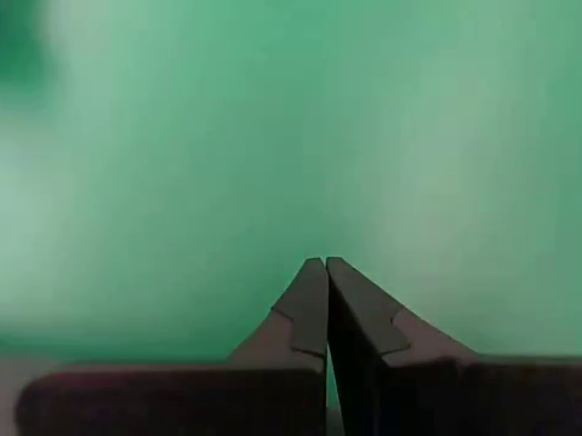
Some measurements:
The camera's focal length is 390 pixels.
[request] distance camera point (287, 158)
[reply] ~153mm
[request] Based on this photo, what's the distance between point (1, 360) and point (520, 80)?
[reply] ~226mm
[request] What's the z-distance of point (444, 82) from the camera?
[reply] ~153mm
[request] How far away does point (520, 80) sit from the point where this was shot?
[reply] ~151mm
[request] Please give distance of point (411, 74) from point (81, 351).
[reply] ~165mm
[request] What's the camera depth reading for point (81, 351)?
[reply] ~144mm
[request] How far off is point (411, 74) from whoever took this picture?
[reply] ~155mm
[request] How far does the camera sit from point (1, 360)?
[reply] ~146mm
